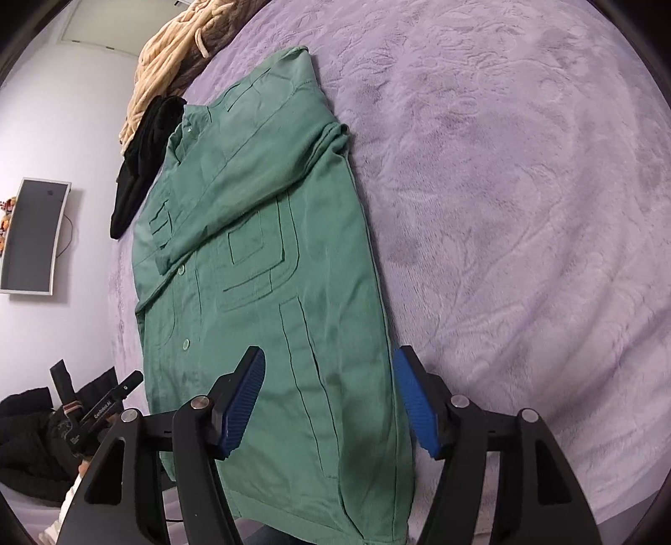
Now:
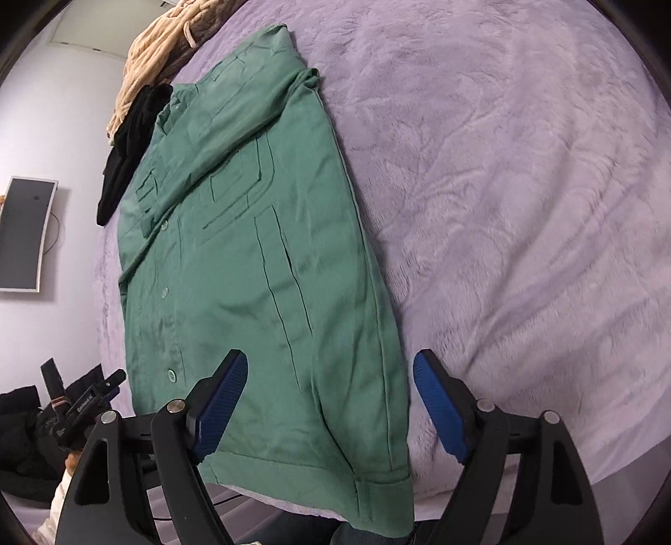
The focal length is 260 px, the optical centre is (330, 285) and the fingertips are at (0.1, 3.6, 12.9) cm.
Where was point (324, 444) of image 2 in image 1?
[341, 518]
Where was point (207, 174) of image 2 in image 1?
[224, 228]
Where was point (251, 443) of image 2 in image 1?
[277, 500]
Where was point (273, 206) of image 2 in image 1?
[298, 298]
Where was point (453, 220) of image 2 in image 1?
[480, 358]
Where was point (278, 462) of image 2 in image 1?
[301, 517]
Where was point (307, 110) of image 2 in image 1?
[336, 191]
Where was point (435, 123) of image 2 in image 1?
[483, 242]
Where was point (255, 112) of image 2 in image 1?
[275, 171]
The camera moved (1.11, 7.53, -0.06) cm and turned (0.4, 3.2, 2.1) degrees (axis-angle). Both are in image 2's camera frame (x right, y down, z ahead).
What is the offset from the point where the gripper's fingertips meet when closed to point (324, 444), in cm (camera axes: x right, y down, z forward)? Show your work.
In image 1: (341, 518)
Lens distortion: too large to triangulate
Depth ≈ 13.1 cm
Right of the camera ≈ -0.4 cm
Down from the camera ≈ 9.3 cm
Offset = (right, down, depth) - fingertips = (-0.4, 9.3, 13.1) - (0.1, 3.6, 12.9) = (-0.5, 5.7, 0.2) cm
Between the fingers? no
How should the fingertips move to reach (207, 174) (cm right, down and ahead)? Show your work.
In image 1: (224, 228)
Lens distortion: too large to triangulate
Depth ≈ 26.1 cm
Right of the camera ≈ -14.6 cm
Down from the camera ≈ -13.2 cm
Offset = (right, down, depth) - fingertips = (-14.6, -13.2, 26.1) - (0.1, 3.6, 12.9) = (-14.7, -16.8, 13.2) cm
Between the fingers? no
